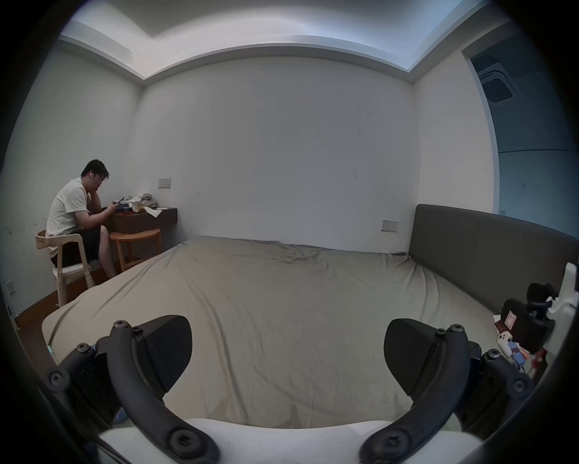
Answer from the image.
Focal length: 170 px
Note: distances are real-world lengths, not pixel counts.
Q: Give an estimate of the distance between the spot at pixel (164, 181) and the spot at pixel (263, 98).
A: 4 ft
Q: Estimate depth: the spot at pixel (263, 367).
A: 1 ft
Q: Find the depth of the spot at pixel (427, 200).
A: 4 ft
Q: Distance of the spot at pixel (245, 216) relative to the spot at pixel (427, 200)?
A: 5 ft
Q: Say the depth of the spot at pixel (403, 229).
A: 5 ft
Q: At what distance from the camera does the spot at pixel (245, 216) appear?
A: 5 ft
Q: depth from camera for the spot at pixel (277, 175)
A: 4 ft
